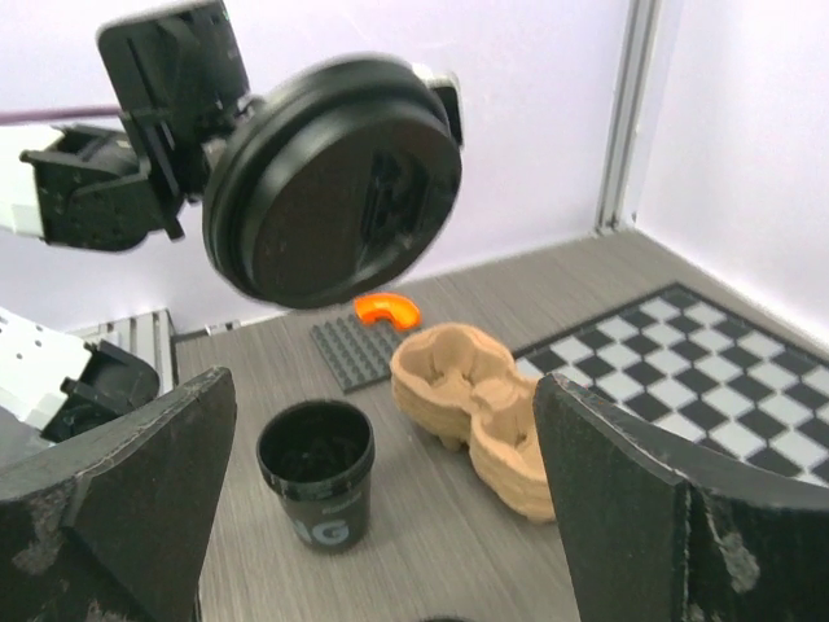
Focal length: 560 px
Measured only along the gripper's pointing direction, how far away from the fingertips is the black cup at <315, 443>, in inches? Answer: 5.4
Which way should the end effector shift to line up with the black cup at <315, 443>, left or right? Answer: left
